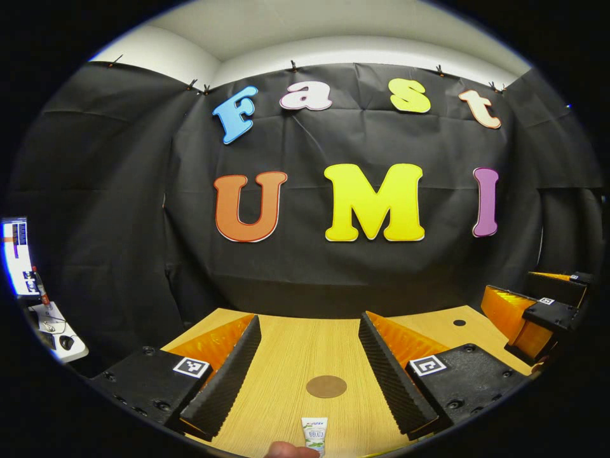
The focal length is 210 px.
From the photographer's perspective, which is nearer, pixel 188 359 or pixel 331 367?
pixel 188 359

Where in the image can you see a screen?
(20, 257)

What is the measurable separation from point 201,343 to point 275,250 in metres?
0.59

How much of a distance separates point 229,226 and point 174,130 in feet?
2.05

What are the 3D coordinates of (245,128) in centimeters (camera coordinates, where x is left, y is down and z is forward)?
(25.5, -47.8, 72.7)

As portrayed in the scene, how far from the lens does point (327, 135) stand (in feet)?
2.19

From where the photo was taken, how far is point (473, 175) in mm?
542

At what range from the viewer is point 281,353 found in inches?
17.04

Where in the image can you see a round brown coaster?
[326,386]

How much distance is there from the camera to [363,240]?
0.64 meters

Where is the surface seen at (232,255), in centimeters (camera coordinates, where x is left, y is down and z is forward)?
(26.4, 10.8, 69.6)

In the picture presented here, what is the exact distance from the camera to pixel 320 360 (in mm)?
400

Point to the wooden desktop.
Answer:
[290, 356]

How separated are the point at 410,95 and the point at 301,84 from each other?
488mm

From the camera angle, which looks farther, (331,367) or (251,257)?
(251,257)

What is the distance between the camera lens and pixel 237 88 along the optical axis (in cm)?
74.0

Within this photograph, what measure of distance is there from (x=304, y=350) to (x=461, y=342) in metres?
0.46

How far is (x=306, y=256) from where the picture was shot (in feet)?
2.17

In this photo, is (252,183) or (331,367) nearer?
(331,367)

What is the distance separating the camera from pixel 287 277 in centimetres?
66.1
